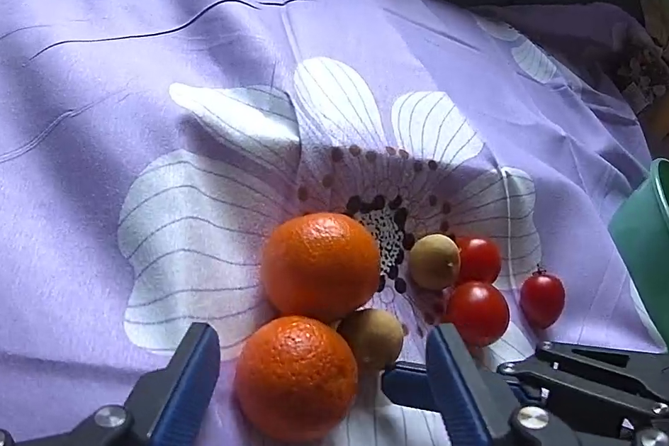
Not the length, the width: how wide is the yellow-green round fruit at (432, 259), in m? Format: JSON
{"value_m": 0.025}
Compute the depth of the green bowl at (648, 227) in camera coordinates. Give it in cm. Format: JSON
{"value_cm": 24.1}
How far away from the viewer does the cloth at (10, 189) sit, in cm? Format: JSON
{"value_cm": 14.3}
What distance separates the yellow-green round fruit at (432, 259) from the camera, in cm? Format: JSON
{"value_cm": 20.0}
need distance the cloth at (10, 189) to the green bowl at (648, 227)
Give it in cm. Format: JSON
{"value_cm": 36.4}
